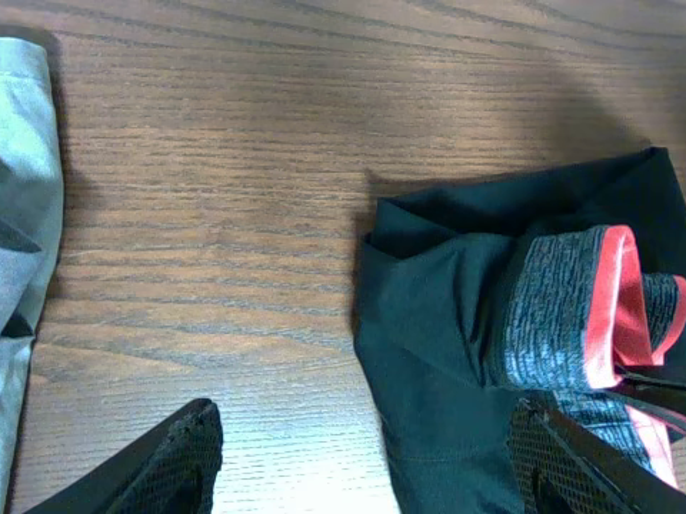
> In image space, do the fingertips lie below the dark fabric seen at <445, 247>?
yes
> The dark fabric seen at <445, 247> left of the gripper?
no
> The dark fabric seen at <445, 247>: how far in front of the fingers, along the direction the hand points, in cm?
15.1 cm
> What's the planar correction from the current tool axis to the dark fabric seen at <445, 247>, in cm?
4.1 cm right, 3.1 cm down
